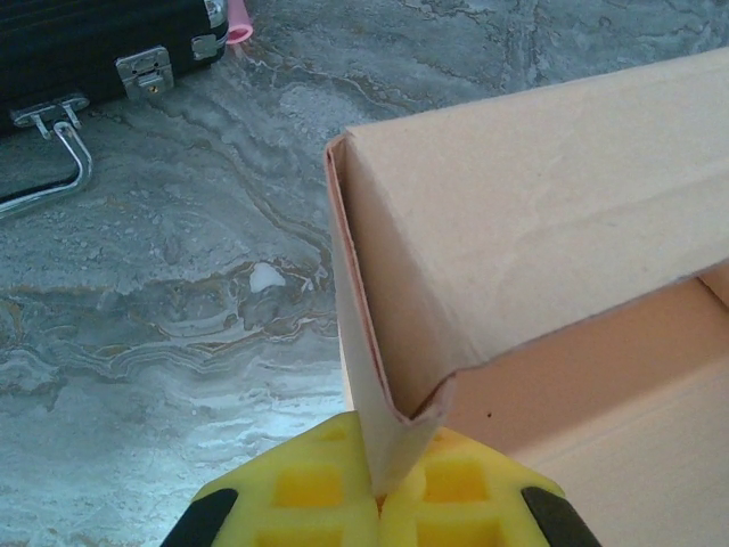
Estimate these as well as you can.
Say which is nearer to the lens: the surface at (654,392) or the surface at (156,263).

For the surface at (654,392) versus the surface at (156,263), closer to the camera is the surface at (654,392).

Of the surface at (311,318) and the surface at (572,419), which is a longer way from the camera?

Seen from the camera, of the surface at (311,318) and the surface at (572,419) the further one is the surface at (311,318).

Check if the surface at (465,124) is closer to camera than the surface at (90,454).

yes

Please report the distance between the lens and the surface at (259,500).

By my estimate, the surface at (259,500) is 6.0 centimetres from the camera.

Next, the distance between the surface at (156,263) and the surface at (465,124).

The direct distance between the surface at (156,263) and the surface at (465,124) works out to 24.2 centimetres.

